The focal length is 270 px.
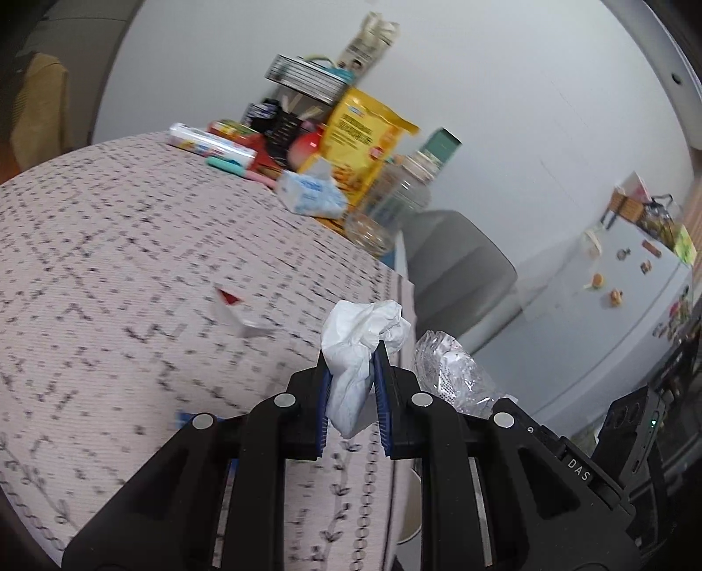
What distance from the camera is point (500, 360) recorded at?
41.60 inches

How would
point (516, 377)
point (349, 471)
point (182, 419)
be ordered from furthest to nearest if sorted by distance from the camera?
point (516, 377), point (349, 471), point (182, 419)

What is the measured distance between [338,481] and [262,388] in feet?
0.363

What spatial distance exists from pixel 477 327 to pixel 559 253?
53.1cm

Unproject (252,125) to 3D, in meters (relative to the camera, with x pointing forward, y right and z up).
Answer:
(0.751, -0.324, 0.521)

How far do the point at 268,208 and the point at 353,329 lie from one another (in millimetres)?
404

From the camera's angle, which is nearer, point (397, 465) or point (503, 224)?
point (397, 465)

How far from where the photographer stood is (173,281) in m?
0.243

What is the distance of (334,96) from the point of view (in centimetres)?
68.7

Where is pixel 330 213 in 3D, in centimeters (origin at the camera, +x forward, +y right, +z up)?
(55.6, -4.1, 14.4)

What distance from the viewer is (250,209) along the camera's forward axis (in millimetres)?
428

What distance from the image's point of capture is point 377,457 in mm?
232

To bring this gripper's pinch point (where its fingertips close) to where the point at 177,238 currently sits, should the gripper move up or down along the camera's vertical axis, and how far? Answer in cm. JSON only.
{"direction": "up", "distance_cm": 8.9}

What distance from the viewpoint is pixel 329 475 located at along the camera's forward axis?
0.634 ft

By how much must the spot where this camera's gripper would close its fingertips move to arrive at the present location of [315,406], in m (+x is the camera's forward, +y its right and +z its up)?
(-0.056, -0.010, -0.002)

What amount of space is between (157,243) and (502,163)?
1047 millimetres

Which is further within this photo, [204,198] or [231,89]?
[231,89]

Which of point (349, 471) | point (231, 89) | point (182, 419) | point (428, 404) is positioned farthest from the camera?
point (231, 89)

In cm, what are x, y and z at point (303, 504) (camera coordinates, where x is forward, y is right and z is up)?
(16.1, -3.7, -17.8)

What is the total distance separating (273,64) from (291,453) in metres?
0.967

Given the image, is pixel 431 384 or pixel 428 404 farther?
pixel 431 384

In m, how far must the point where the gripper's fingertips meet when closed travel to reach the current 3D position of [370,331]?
0.024

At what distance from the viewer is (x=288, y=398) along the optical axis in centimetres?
7.5

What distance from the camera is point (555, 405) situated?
684 millimetres

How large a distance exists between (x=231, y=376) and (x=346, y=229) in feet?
1.349

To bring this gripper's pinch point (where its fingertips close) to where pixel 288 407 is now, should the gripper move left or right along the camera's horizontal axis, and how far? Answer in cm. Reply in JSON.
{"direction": "left", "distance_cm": 1.8}

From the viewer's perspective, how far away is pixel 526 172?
0.812 metres
